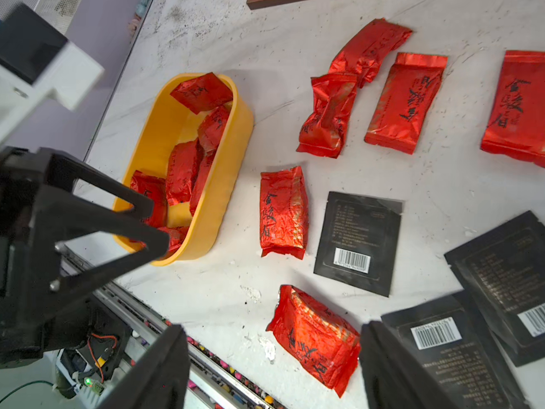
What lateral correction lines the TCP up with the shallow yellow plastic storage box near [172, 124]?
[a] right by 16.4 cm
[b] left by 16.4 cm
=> [b] left by 16.4 cm
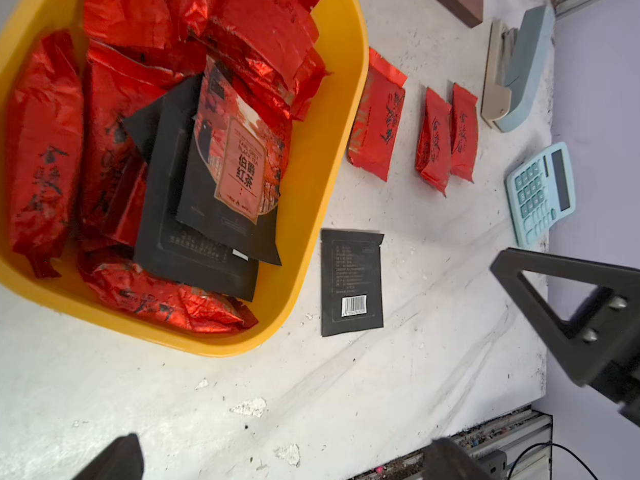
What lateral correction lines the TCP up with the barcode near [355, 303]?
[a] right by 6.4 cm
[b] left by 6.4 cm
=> [a] right by 6.4 cm
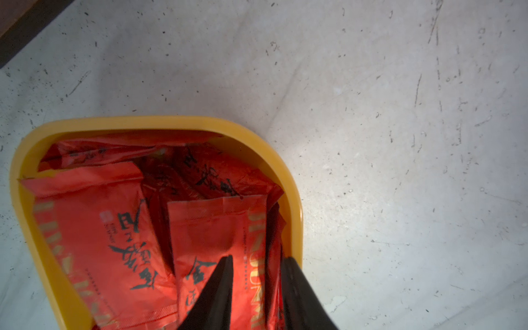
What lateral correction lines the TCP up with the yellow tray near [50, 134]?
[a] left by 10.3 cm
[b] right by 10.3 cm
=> [a] left by 10.3 cm
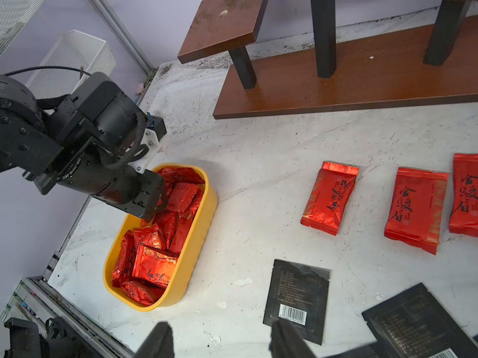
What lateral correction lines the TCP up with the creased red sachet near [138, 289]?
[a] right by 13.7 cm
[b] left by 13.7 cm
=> [b] left by 13.7 cm
